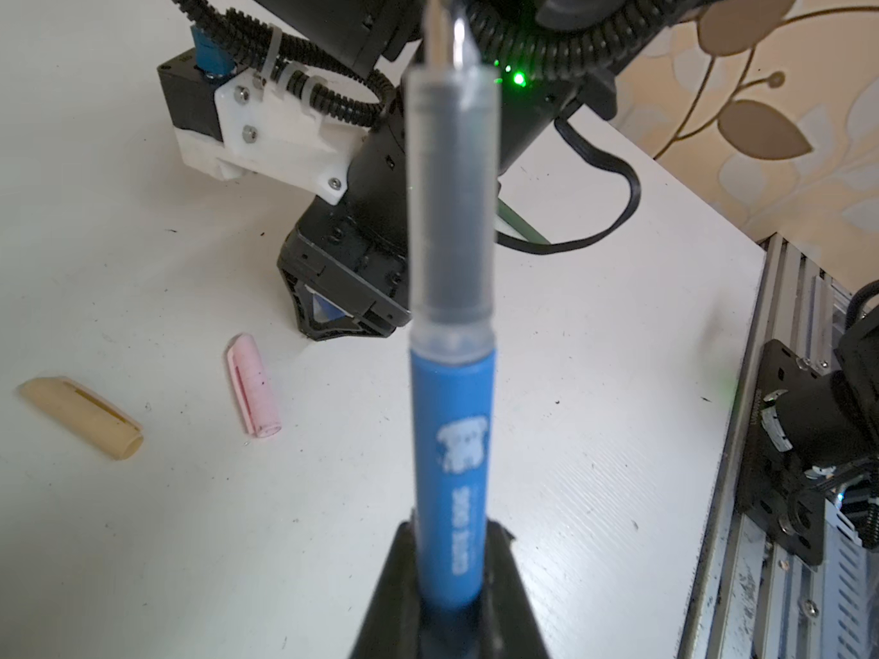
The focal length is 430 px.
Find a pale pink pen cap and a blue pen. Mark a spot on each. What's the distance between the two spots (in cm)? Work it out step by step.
Pale pink pen cap: at (255, 394), depth: about 24.3 cm
Blue pen: at (453, 438), depth: about 5.8 cm
Gap in the image plane: about 11.5 cm
Depth gap = 24.3 - 5.8 = 18.5 cm
Total distance = sqrt(gap in the image plane^2 + depth gap^2) = sqrt(11.5^2 + 18.5^2) = 21.8 cm
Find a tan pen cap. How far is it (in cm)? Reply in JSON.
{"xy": [83, 407], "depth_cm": 21.4}
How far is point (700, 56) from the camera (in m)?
0.54
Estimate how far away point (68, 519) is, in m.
0.20
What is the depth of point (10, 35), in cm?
32.2
